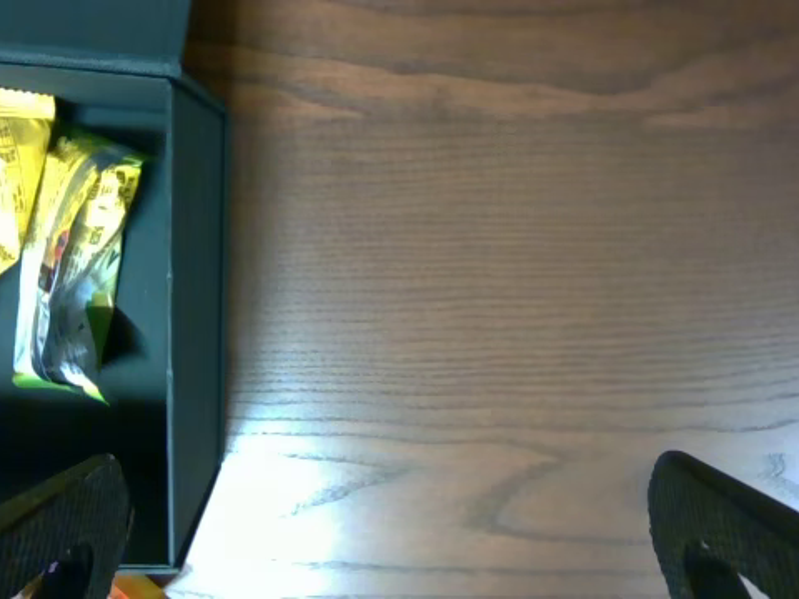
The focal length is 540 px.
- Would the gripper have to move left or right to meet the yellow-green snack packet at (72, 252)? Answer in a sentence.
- I'd say left.
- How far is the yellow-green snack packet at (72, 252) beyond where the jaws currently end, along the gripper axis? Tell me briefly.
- 0.138 m forward.
